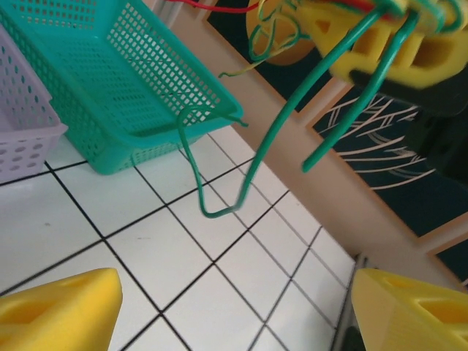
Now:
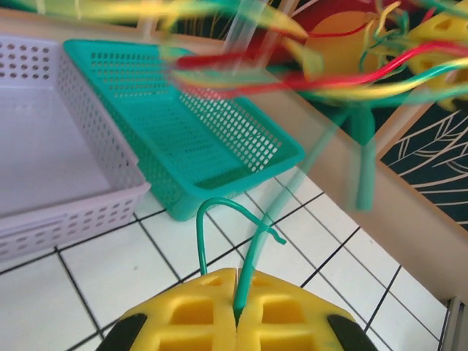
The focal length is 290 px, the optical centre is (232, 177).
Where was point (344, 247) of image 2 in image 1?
[274, 208]
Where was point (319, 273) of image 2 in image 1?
[249, 232]
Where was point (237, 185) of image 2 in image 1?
[171, 135]
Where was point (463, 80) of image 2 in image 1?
moved
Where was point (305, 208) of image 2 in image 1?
[239, 169]
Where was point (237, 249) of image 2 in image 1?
[168, 207]
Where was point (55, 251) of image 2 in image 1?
out of view
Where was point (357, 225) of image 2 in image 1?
[286, 188]
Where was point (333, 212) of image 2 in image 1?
[266, 175]
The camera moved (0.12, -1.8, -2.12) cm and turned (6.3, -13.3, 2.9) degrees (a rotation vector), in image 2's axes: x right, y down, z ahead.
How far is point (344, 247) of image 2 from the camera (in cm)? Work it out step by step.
Same point in image 1: (274, 208)
Lens distortion: small
Without the rotation = (274, 208) rotated by (-6.3, 13.3, -2.9) degrees = (351, 240)
Parallax in x = 351 - 344 = 7 px, too small to triangulate
Depth by eye ≈ 52.2 cm
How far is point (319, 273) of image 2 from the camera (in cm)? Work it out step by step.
Same point in image 1: (249, 232)
Lens distortion: small
Without the rotation = (249, 232) rotated by (-6.3, 13.3, -2.9) degrees = (324, 266)
Parallax in y = 266 - 273 = -7 px, too small to triangulate
Depth by eye ≈ 45.1 cm
